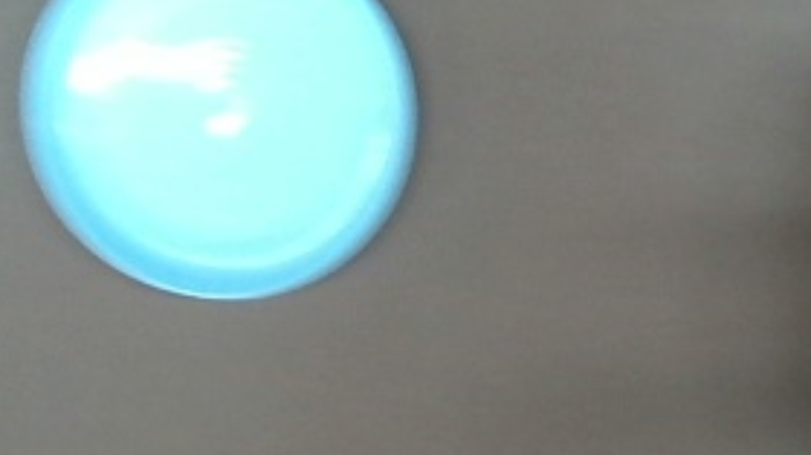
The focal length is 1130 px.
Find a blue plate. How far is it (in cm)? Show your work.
Pixel: (221, 108)
Edges: (21, 110), (418, 110)
Apparent span = 418 - 21 = 397 px
Real span ~ 19.7 cm
Distance from the camera = focal length * real span / apparent span = 1130 * 19.7 / 397 = 56.1 cm
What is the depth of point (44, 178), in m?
0.560
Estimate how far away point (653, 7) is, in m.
0.589
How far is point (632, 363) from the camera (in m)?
0.619
